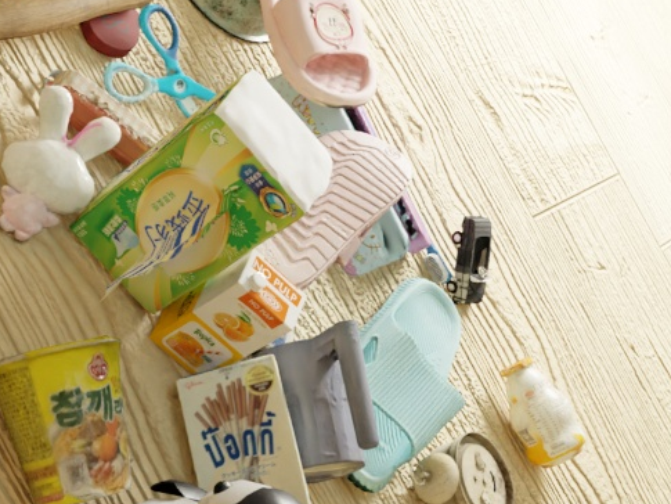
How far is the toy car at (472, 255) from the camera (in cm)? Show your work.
Edges: (474, 216), (464, 304)
True span ~ 9.2 cm
Apparent span = sqrt((474 - 464)**2 + (304 - 216)**2) = 89 px
Focal length ~ 1270 px
Depth = focal length * true span / apparent span = 1270 * 9.2 / 89 = 131.3 cm
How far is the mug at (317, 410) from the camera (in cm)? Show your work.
Edges: (301, 339), (350, 473)
True span ~ 11.6 cm
Apparent span = sqrt((350 - 301)**2 + (473 - 339)**2) = 143 px
Depth = focal length * true span / apparent span = 1270 * 11.6 / 143 = 103.0 cm
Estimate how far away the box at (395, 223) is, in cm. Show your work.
Edges: (278, 75), (356, 276)
True span ~ 21.2 cm
Apparent span = sqrt((356 - 278)**2 + (276 - 75)**2) = 216 px
Depth = focal length * true span / apparent span = 1270 * 21.2 / 216 = 124.6 cm
